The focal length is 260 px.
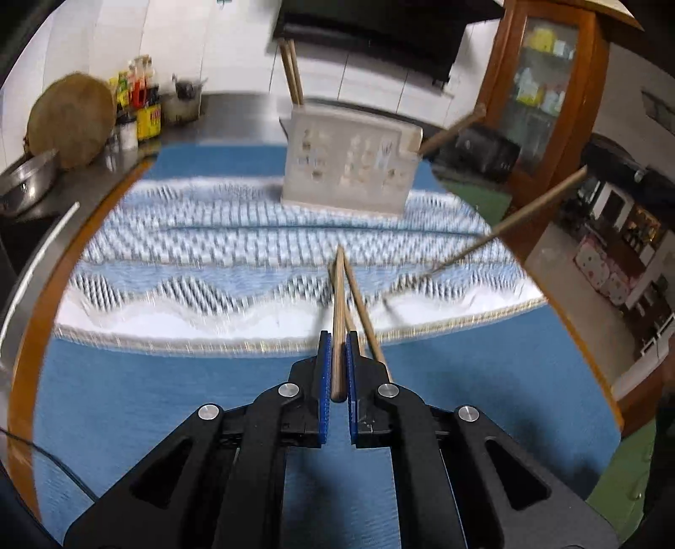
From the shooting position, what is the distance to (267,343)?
0.670 feet

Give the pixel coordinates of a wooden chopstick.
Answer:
(338, 313)

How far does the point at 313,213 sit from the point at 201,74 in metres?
1.050

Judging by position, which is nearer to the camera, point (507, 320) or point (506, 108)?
point (507, 320)

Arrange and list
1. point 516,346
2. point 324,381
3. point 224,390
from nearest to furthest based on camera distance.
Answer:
point 324,381 < point 224,390 < point 516,346

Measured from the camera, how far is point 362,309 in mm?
221

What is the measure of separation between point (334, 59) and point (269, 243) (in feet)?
3.675

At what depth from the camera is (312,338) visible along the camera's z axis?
21.8 cm

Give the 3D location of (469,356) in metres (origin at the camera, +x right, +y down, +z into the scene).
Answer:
(0.133, 0.085, 0.235)

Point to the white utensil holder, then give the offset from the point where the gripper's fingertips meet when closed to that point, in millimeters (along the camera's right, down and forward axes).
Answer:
(348,169), offset (12, -176, 205)

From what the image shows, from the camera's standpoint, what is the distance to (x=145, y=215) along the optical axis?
0.923 feet

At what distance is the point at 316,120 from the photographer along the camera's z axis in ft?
0.939

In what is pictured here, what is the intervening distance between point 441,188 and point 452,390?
1.683ft

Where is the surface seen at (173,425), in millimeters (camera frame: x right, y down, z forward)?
(-118, 108, 133)

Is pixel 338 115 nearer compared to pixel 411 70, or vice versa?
pixel 338 115

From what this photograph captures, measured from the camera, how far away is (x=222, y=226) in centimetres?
29.9

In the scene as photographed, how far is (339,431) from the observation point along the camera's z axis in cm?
16.3

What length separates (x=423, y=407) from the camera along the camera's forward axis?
0.226ft

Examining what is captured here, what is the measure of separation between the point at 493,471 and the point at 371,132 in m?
0.346
